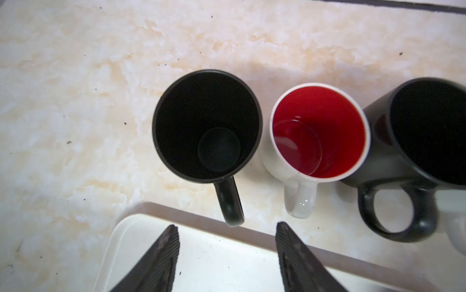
With the camera turning rightward, would whatever is at the centre of the current view leave the shot earlier or later than the black mug seen at column 415, row 136?
earlier
If you edit the photo so the black mug seen at column 415, row 136 and the red-lined white mug seen at column 317, row 131 trade places, would the red-lined white mug seen at column 317, row 131 then be on the right or left of the black mug seen at column 415, row 136?
right
I want a half-size crop that includes the red-lined white mug seen at column 317, row 131. Which half do I discard, left or right?
left
